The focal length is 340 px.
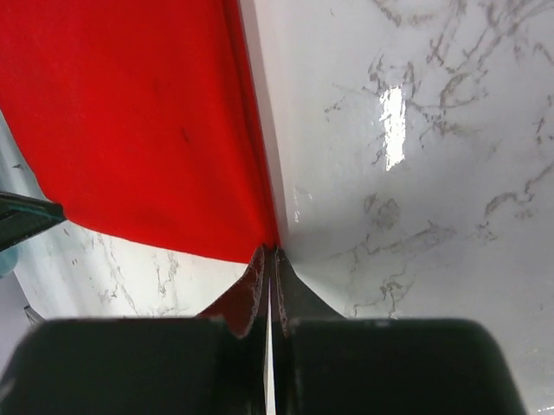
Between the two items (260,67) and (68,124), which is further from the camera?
(68,124)

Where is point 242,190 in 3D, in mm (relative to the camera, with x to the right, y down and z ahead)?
(-14, -7, 143)

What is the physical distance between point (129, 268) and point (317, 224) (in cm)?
19.1

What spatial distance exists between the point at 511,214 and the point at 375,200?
0.038 metres

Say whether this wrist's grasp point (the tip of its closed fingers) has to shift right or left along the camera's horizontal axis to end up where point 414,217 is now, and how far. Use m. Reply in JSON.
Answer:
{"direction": "right", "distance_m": 0.046}

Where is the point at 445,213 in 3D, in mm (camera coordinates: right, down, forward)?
(51, 2, 101)

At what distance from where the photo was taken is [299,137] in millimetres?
123

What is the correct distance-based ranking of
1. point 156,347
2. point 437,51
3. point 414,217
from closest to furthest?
point 156,347, point 437,51, point 414,217

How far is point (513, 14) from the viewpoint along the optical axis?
0.076 metres

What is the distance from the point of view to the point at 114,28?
15.1cm

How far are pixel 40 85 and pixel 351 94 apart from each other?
220 mm

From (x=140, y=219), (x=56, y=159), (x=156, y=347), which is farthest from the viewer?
(x=56, y=159)

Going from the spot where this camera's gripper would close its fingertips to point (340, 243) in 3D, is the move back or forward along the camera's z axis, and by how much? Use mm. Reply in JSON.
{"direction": "back", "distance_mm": 20}

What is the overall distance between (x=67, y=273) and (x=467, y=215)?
417mm

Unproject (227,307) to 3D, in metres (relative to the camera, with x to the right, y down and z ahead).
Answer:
(-0.012, 0.025, 0.084)

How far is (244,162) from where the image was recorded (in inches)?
5.41

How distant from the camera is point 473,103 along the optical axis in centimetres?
8.7

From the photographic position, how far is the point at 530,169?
0.084m

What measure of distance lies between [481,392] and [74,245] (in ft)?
1.210

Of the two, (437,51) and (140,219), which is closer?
(437,51)

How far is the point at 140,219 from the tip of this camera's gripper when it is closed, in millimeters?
105

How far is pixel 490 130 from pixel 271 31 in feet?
0.247

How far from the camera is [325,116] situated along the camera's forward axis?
11.4 centimetres

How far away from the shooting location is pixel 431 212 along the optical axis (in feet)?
0.340

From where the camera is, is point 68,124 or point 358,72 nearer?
point 358,72

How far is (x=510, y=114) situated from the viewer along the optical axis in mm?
83

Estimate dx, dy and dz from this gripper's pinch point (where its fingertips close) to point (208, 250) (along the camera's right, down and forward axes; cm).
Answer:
(-3.4, 0.2, 3.2)
